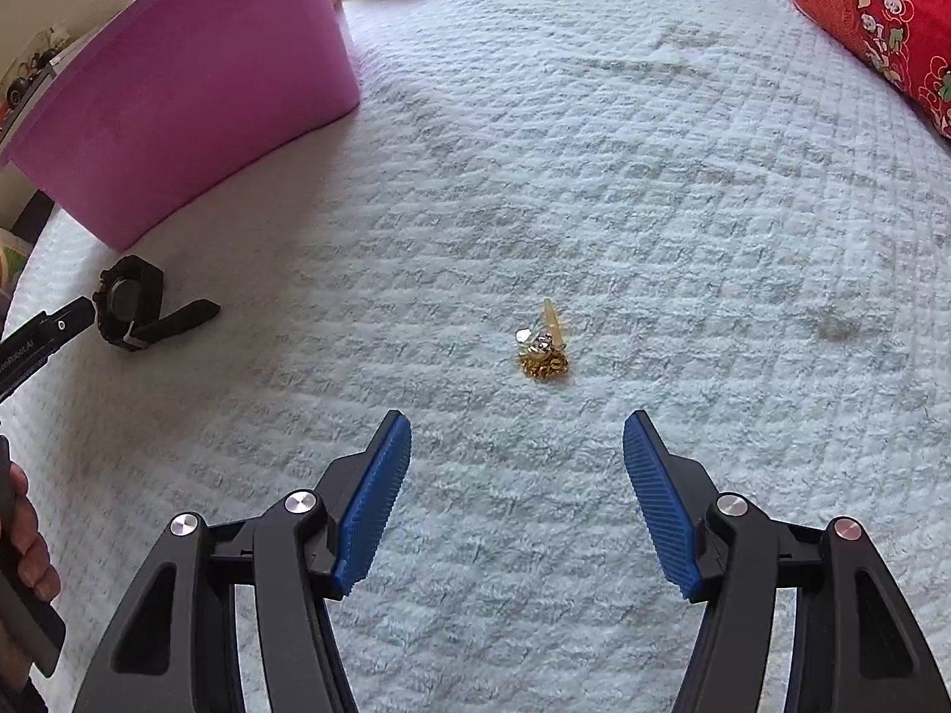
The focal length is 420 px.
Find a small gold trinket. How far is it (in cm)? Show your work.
Location: (542, 358)
Edges: (518, 345), (561, 335)
Apparent size = sqrt((561 - 518)**2 + (345 - 335)**2) = 44 px
Actual size ~ 1.8 cm
Distance from the camera = focal length * actual size / apparent size = 420 * 1.8 / 44 = 17.2 cm
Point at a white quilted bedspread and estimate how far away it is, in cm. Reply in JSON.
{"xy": [611, 121], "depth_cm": 23.8}
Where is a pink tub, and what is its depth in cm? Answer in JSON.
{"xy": [227, 59], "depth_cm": 19.9}
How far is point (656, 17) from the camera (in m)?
0.327
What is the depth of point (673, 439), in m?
0.145
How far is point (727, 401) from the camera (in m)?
0.149
